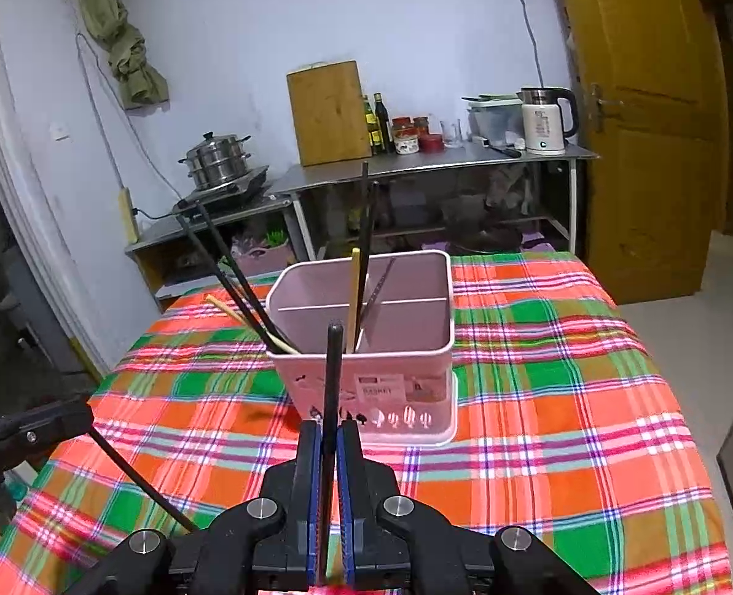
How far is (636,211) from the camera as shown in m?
1.259

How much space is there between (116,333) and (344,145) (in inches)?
48.10

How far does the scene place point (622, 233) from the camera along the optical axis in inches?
51.59

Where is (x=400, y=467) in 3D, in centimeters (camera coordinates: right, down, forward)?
(3.2, 14.2, 29.5)

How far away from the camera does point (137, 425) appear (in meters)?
0.384

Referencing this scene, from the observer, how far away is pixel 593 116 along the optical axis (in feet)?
3.612

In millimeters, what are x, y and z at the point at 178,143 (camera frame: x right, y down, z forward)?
(-882, -778, 1570)

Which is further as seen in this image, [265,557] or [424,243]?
[424,243]

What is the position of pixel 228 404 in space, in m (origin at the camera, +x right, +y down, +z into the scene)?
(-0.153, 0.117, 0.388)

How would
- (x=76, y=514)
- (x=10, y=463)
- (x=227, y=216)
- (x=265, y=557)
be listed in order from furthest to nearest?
(x=227, y=216)
(x=76, y=514)
(x=10, y=463)
(x=265, y=557)

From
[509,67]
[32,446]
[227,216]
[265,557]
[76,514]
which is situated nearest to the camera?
[265,557]

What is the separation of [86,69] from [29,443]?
67.04 inches

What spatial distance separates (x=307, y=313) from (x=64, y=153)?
1.365m

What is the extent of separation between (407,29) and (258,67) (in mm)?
661

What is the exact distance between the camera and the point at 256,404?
38.2 centimetres

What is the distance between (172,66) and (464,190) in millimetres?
1453

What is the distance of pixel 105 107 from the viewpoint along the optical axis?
3.853 ft

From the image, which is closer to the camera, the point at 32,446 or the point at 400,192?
the point at 32,446

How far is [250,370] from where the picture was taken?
43.6 cm

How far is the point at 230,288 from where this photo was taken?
0.269 meters

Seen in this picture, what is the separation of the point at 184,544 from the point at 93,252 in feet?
4.845

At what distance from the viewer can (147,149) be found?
148.2 centimetres

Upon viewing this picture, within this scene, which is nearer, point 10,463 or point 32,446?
point 10,463
